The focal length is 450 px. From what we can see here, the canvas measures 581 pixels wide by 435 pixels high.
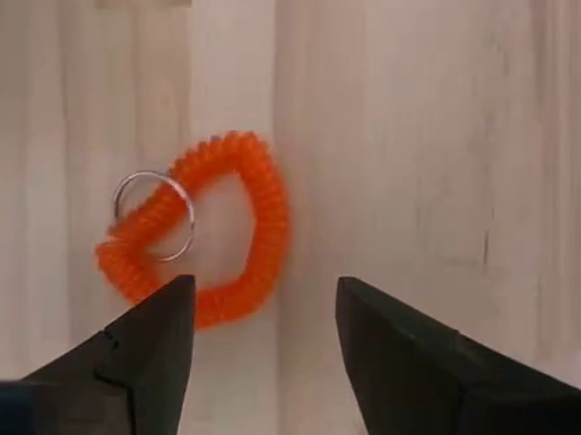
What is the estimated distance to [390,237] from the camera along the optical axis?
0.124 m

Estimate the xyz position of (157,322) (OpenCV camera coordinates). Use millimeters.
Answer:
(-23, 18, 76)

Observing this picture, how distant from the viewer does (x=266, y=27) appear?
121mm

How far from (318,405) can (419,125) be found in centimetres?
8.0

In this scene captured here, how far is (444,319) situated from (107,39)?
119 mm

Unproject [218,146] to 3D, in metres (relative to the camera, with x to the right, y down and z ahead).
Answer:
(-0.019, -0.019, 0.117)

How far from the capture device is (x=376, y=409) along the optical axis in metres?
0.088

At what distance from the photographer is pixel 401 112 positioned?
4.89 inches

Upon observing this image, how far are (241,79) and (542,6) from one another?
0.081 meters

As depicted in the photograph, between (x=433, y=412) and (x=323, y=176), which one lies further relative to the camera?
(x=323, y=176)

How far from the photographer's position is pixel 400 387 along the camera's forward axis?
0.079 m

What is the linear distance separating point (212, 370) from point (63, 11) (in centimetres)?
10.8

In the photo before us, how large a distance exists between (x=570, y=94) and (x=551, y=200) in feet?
0.092

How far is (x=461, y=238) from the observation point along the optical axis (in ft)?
0.413

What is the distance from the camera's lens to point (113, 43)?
0.118 metres

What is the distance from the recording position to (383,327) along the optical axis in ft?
0.276

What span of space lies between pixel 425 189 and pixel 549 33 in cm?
5.2

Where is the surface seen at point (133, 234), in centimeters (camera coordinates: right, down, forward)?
(-4.2, 0.5, 11.5)

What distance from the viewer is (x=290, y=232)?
4.79 inches

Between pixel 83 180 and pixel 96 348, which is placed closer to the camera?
pixel 96 348
